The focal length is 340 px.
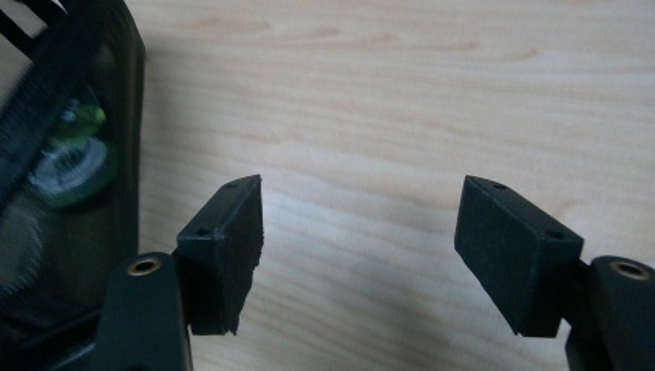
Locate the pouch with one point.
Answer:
(62, 178)

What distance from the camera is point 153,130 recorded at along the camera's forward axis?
188 millimetres

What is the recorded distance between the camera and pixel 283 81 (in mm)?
198

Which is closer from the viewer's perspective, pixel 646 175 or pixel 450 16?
pixel 646 175

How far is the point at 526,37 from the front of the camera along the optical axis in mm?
195

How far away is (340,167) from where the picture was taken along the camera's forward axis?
0.525 feet

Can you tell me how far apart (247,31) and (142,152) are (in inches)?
4.32

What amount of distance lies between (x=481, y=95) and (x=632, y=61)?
0.082 meters

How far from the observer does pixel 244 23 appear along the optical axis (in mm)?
235

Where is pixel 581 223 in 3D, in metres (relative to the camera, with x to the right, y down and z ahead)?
(0.102, 0.015, 0.133)

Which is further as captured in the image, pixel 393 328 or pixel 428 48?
pixel 428 48

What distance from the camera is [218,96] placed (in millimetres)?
197

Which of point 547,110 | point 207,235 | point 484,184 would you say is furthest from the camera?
point 547,110

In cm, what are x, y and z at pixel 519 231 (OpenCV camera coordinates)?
(4.2, 1.0, 7.3)

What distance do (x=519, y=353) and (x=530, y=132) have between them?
99 millimetres

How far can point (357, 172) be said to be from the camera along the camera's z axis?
0.517ft

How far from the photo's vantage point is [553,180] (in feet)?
0.474
